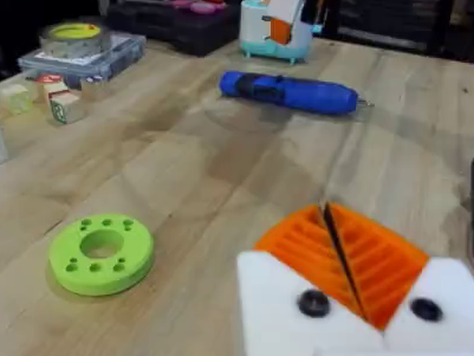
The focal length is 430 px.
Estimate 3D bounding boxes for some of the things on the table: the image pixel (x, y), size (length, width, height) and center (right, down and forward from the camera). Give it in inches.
- green round disc: [103, 254], [3.3, 3.3, 0.8], [-4.6, 2.7, 14.6] in

